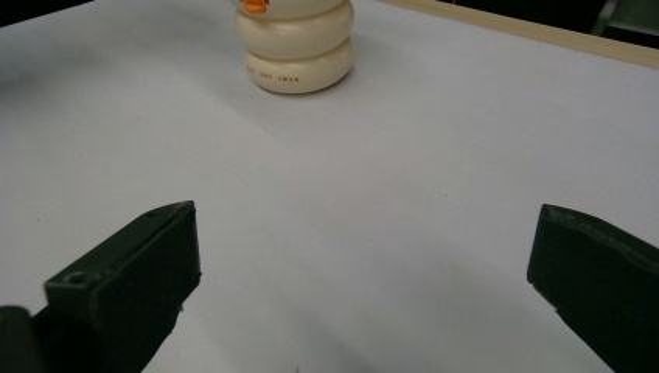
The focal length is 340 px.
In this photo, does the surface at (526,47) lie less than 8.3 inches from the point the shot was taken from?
no

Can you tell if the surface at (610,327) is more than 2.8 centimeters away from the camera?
yes

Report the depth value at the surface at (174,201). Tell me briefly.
The surface at (174,201) has a depth from the camera of 22.8 centimeters.

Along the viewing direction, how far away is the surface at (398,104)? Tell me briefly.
The camera sees the surface at (398,104) at a depth of 28.4 centimeters.

